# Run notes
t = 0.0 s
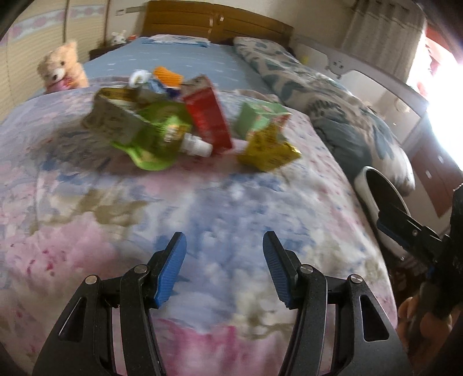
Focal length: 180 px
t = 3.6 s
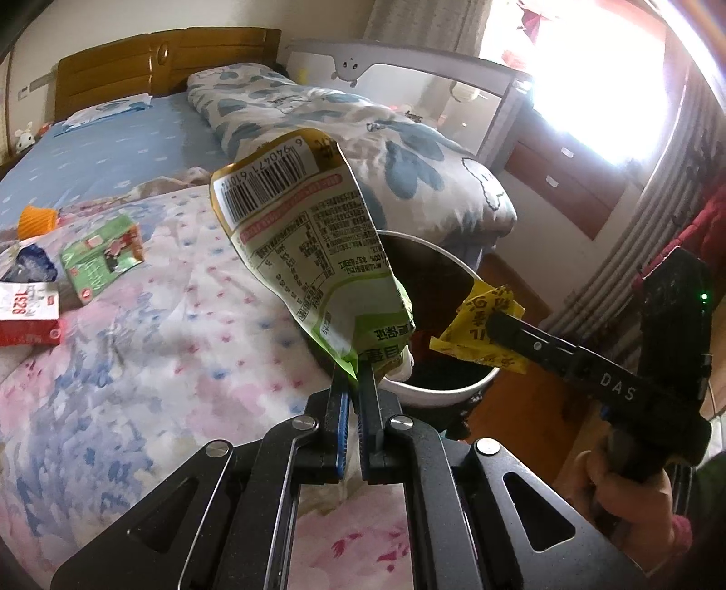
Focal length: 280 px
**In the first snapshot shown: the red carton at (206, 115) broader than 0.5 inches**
Yes

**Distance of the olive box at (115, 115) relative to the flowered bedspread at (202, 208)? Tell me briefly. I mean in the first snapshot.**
About 5.0 inches, straight-line.

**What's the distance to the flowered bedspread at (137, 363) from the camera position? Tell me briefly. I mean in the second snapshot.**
The depth is 6.2 inches.

